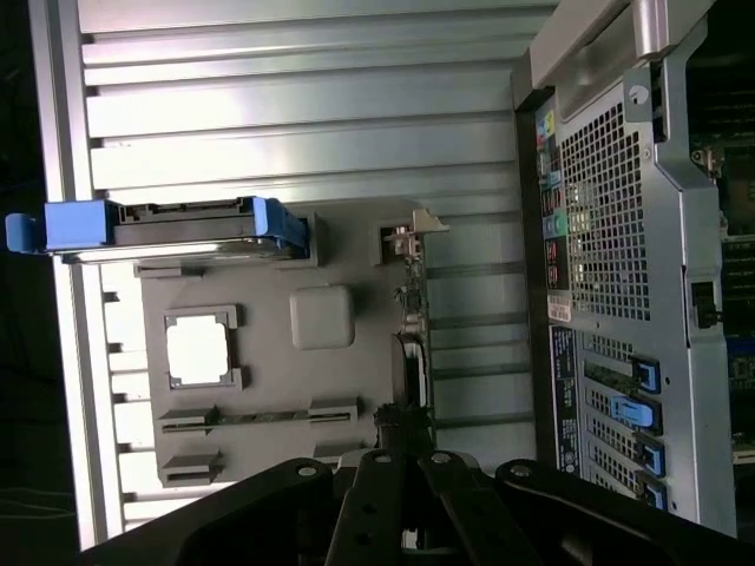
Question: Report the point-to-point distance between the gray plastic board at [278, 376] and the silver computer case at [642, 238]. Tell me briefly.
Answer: Roughly 261mm in a straight line.

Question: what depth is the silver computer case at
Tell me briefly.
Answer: Maybe 226mm.

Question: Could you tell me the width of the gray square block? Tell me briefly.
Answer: It's about 29mm across.

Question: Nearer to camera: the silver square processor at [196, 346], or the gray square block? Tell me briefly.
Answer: The gray square block is in front.

